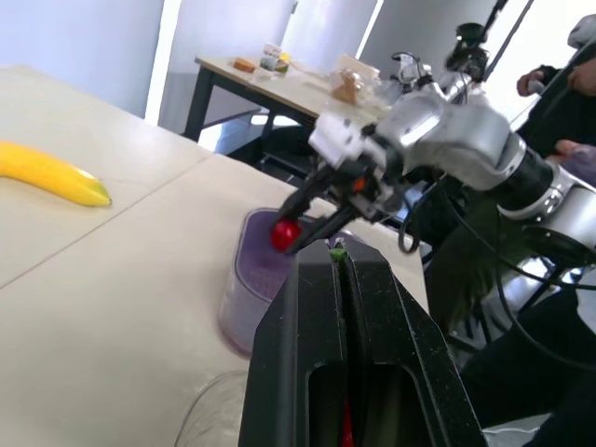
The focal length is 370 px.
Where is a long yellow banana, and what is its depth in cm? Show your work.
Pixel: (28, 165)
Endpoints: (49, 190), (59, 160)
Size in pixels = √((59 − 49)² + (190 − 160)²) = 32 px
Real size ≈ 3.4 cm
Distance = focal length × real size / size in pixels = 370 × 3.4 / 32 = 39.3 cm
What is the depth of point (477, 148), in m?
0.303
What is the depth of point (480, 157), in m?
0.309
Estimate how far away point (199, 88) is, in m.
1.152
